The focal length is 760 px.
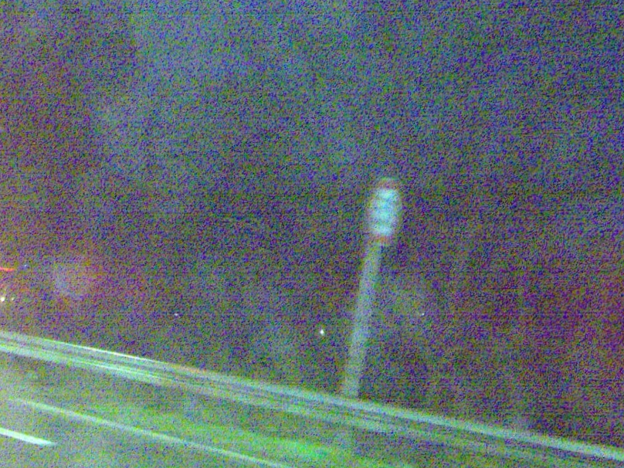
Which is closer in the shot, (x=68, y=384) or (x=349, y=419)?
(x=349, y=419)

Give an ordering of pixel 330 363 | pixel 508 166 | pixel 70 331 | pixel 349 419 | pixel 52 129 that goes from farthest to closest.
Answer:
pixel 70 331 > pixel 52 129 > pixel 330 363 > pixel 508 166 > pixel 349 419

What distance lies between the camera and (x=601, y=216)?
14316mm

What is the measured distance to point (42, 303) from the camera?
62.3 feet

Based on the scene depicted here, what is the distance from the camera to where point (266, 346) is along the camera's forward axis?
47.3 feet

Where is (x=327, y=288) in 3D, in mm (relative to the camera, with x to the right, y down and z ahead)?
(270, 1069, 15495)

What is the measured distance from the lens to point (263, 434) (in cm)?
1014

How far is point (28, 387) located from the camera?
1014cm

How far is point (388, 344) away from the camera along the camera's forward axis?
1451cm

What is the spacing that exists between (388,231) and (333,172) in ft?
30.4

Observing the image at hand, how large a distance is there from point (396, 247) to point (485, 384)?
428 cm

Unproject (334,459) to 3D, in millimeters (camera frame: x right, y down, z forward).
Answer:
(244, 2381, 8320)

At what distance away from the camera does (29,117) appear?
59.1 ft

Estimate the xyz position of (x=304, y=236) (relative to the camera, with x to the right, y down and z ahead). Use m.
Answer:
(-0.18, 0.07, 15.86)

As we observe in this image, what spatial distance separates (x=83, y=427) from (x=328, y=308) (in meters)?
6.90

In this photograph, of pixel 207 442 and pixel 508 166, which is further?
pixel 508 166

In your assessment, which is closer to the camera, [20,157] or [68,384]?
[68,384]

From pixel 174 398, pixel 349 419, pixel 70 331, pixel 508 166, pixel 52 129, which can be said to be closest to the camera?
pixel 349 419

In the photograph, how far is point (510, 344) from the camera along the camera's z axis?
1389 centimetres

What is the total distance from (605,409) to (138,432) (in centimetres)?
690

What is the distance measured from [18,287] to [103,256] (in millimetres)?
7627

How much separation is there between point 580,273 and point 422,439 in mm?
5224

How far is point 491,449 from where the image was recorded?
7790 millimetres
